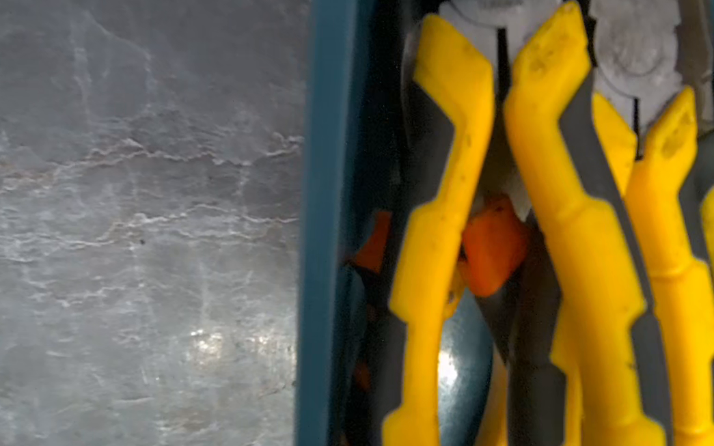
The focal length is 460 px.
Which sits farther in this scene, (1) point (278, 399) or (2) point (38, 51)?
(1) point (278, 399)

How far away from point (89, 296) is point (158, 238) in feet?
0.089

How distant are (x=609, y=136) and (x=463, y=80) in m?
0.034

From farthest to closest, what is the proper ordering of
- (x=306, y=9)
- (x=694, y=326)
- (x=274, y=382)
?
(x=274, y=382) > (x=306, y=9) > (x=694, y=326)

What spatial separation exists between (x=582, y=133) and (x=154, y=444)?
158 mm

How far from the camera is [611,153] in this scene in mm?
90

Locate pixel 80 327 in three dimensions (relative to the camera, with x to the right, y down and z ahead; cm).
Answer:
(-8.3, 3.0, 14.5)

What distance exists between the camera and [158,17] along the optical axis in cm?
12.3

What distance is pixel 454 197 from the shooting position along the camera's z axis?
0.256 feet

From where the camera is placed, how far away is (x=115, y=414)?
154 mm

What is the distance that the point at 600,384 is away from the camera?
0.076 m

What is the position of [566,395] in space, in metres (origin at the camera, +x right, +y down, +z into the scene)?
(0.044, 0.034, 0.092)

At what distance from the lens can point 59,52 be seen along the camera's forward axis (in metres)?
0.125

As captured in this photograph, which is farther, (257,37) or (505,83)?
(257,37)

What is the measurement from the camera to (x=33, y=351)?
0.483 feet

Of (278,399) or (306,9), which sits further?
(278,399)

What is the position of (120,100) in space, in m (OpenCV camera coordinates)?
(-0.061, -0.030, 0.128)

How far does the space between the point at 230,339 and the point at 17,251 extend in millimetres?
63

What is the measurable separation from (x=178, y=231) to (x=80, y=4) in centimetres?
5.7

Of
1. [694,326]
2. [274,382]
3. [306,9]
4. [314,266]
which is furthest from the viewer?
[274,382]

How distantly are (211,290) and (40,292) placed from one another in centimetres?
4.8

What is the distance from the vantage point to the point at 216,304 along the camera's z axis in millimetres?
145

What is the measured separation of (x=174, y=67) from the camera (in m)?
0.126
